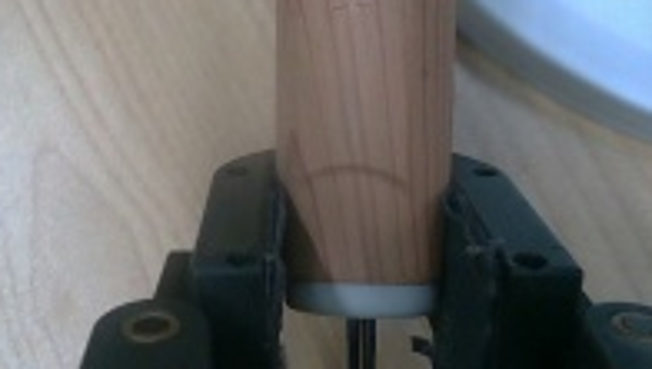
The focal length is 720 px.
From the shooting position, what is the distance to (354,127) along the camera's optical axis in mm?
93

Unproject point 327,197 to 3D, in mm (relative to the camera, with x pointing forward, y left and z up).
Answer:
(95, 0, -2)

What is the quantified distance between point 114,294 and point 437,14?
3.25 inches

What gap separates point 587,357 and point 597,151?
0.087 meters

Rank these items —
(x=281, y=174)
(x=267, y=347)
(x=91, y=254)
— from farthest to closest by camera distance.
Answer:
(x=91, y=254), (x=281, y=174), (x=267, y=347)

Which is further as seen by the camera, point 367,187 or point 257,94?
point 257,94

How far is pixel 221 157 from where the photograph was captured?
145mm

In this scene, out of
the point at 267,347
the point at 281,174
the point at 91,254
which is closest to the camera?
the point at 267,347

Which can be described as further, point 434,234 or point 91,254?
point 91,254

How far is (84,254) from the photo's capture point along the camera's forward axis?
139 mm

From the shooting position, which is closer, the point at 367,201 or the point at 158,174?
the point at 367,201

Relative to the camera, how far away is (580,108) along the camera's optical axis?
150mm

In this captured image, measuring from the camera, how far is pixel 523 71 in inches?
5.92

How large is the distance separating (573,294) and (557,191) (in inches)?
2.99

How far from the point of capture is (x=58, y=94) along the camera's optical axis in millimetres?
146

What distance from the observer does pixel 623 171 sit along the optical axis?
5.94 inches

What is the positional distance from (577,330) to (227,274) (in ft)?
0.120

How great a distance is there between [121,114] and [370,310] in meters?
0.076

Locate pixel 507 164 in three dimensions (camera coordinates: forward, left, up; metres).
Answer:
(0.149, -0.037, 0.004)

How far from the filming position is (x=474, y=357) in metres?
0.082

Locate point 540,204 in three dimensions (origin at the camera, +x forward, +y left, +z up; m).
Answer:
(0.148, -0.043, -0.004)

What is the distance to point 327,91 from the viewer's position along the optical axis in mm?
94
